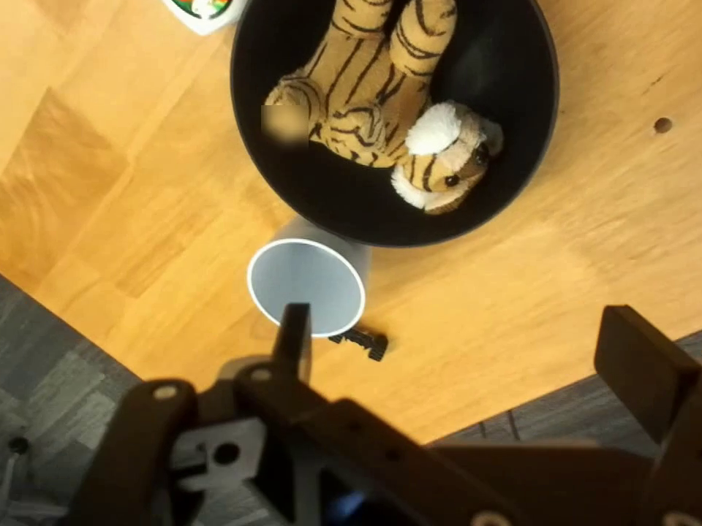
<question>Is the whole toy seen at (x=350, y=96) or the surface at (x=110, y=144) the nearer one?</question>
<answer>The whole toy seen at (x=350, y=96)</answer>
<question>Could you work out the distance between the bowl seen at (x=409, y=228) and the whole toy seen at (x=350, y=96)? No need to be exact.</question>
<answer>87 mm</answer>
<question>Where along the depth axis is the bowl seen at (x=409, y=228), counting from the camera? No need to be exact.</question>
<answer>329 mm</answer>
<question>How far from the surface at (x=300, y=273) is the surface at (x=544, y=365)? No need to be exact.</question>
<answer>219 mm</answer>
